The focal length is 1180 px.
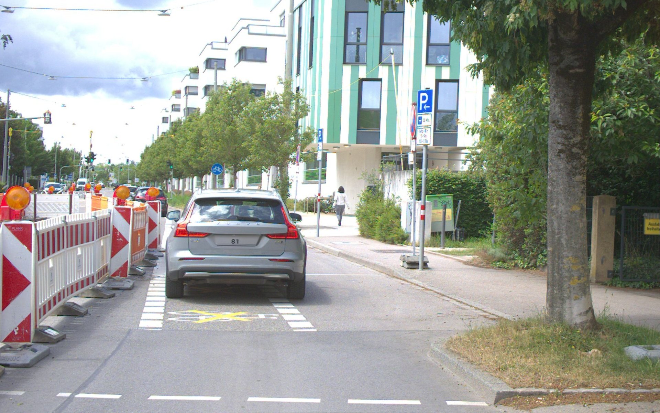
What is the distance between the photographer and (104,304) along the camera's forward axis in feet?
48.1

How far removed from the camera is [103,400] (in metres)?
8.38

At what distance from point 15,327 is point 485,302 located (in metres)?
7.75

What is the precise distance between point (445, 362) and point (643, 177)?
916cm

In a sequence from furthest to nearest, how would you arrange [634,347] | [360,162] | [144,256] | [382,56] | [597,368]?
1. [360,162]
2. [382,56]
3. [144,256]
4. [634,347]
5. [597,368]

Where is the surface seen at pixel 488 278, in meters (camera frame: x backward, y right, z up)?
(-19.88, 2.72, -1.29)

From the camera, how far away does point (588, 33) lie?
10.2 m

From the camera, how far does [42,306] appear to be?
996 cm

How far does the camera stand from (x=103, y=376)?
952 centimetres

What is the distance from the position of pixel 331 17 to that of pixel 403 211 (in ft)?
91.9

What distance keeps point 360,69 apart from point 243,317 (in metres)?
45.2

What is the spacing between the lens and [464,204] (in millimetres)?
31376

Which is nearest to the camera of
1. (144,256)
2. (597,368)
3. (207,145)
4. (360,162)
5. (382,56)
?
(597,368)

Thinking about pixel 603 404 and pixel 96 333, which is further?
pixel 96 333

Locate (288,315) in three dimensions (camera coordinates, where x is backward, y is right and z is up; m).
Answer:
(-14.06, -0.47, -1.34)

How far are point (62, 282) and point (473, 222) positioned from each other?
2024 centimetres

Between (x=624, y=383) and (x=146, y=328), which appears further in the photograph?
(x=146, y=328)

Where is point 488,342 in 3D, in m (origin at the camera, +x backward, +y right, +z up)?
(-10.62, 1.45, -1.26)

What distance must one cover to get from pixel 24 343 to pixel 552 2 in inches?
205

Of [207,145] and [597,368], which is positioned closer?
[597,368]

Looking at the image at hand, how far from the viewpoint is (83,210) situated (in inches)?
1791

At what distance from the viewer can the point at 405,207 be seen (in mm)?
32575

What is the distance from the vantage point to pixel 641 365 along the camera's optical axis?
959 cm
